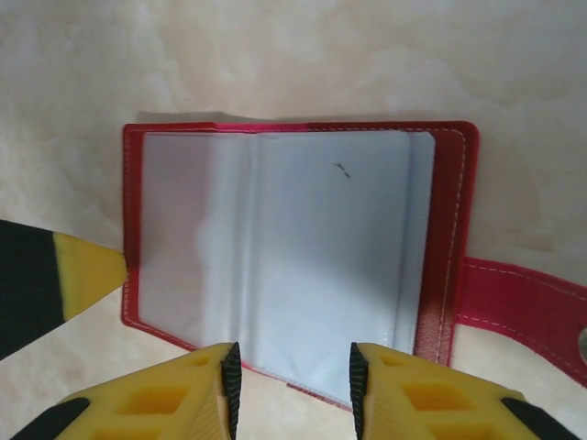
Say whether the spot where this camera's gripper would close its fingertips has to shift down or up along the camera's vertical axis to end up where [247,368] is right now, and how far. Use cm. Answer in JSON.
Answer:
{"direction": "down", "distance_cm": 2.9}

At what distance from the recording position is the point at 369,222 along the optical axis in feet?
0.385

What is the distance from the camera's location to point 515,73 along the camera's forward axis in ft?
0.340

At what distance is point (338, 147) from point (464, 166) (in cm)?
4.0

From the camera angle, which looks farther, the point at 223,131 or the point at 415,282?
the point at 223,131

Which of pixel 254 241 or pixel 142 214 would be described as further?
pixel 142 214

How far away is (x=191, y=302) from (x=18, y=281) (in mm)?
64

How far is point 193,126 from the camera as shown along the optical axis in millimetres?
157

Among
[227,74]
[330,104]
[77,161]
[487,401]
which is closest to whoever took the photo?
[487,401]

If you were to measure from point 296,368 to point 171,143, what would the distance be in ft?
0.362

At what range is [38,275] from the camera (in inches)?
5.26

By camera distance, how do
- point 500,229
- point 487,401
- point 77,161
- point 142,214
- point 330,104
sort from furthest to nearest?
point 77,161
point 142,214
point 330,104
point 500,229
point 487,401

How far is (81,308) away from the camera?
142 millimetres

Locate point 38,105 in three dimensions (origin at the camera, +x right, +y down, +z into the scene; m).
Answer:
(-0.168, -0.078, 0.235)

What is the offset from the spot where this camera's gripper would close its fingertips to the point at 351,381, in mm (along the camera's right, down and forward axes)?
(15, 7, 3)

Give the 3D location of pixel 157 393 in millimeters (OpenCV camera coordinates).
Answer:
(-27, 34, 71)

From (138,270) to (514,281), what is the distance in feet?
0.539

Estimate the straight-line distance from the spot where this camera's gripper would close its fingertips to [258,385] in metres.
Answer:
0.074

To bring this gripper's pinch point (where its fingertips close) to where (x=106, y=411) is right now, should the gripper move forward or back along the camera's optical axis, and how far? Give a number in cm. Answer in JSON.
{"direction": "back", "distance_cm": 3.2}

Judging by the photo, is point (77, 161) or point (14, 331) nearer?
point (14, 331)

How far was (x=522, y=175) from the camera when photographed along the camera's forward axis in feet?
0.342

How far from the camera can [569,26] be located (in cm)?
9.7

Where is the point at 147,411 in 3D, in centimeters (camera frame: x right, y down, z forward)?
(-2.9, 3.7, 7.1)

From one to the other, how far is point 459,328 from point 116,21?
0.716 feet

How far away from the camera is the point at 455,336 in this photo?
11.5cm

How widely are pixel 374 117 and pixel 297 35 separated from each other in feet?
0.153

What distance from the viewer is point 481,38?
0.108 m
